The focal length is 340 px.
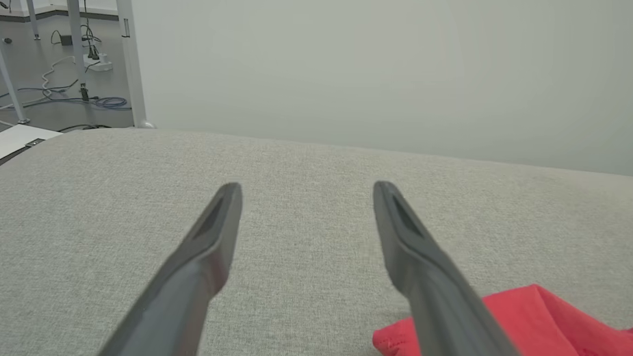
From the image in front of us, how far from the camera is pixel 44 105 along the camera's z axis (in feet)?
4.232

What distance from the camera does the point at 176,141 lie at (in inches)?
17.26

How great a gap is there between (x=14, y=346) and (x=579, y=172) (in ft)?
2.333

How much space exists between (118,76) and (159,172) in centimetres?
163.0

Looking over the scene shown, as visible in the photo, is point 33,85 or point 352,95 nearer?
point 352,95

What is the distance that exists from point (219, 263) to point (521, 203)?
1.377 ft

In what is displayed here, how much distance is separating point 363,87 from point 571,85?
16.25 inches

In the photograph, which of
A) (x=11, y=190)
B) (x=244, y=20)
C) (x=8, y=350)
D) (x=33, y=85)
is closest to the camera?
(x=8, y=350)

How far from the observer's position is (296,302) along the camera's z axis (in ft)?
0.818

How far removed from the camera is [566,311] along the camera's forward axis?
0.212m

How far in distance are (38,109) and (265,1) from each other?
4.049 ft

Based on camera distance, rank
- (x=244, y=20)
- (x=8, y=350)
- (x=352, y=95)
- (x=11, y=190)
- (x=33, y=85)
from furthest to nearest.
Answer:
(x=33, y=85) > (x=352, y=95) > (x=244, y=20) > (x=11, y=190) > (x=8, y=350)

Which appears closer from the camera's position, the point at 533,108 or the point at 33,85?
the point at 533,108

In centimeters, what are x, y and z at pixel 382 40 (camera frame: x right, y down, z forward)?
(12.3, -25.9, 62.8)

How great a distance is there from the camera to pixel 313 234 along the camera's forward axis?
310 mm

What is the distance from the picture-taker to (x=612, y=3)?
0.593 meters

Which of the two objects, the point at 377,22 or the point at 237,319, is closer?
the point at 237,319

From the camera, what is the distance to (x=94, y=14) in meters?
2.440

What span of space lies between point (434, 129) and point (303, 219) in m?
0.508

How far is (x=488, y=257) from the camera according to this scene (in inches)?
12.43

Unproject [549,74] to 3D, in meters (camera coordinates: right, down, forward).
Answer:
(0.455, -0.202, 0.665)

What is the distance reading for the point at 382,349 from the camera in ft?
0.656

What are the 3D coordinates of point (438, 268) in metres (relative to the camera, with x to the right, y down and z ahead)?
(0.027, 0.020, 0.075)
